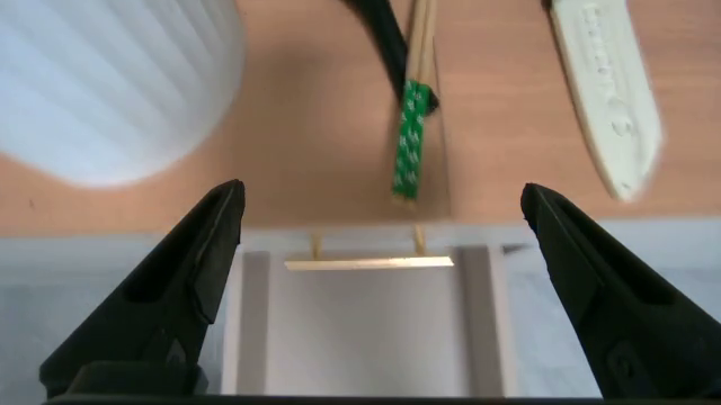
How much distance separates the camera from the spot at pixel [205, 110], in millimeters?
242 mm
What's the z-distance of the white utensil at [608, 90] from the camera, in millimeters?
232 mm
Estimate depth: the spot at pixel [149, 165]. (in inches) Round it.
9 in
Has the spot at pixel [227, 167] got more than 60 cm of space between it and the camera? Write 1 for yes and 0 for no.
0
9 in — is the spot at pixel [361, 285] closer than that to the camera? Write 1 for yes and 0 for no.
0
